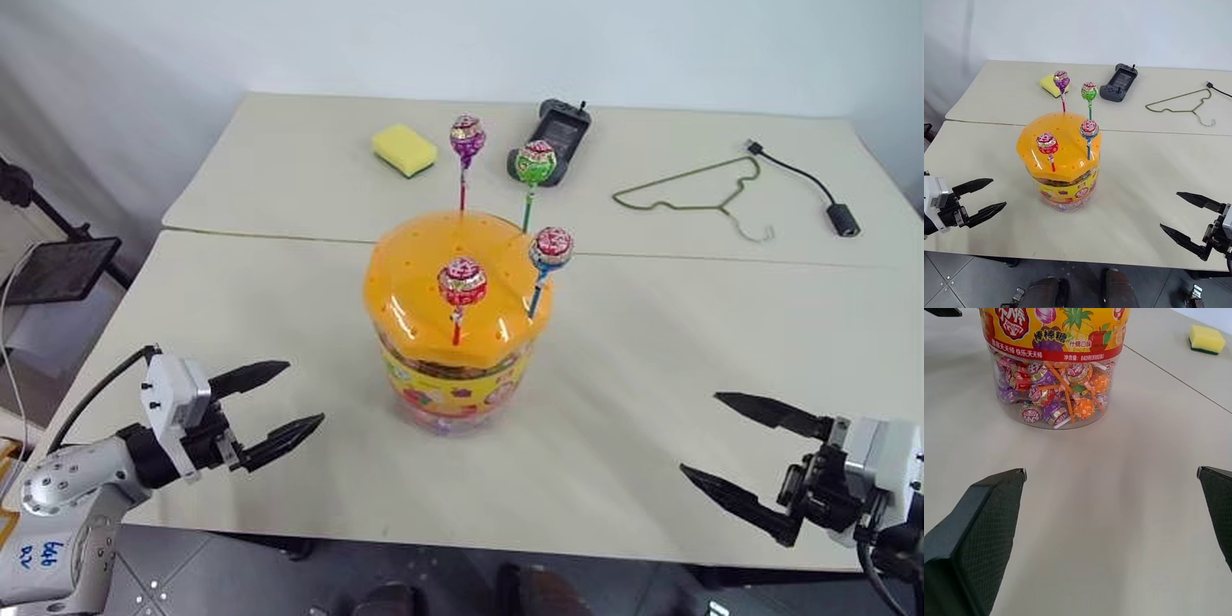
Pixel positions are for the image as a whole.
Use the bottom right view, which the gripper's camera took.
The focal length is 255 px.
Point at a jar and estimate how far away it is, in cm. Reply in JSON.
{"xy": [1055, 366], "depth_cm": 21.4}
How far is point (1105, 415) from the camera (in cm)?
28.7
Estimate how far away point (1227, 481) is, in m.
0.081
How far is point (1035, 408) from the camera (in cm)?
24.0
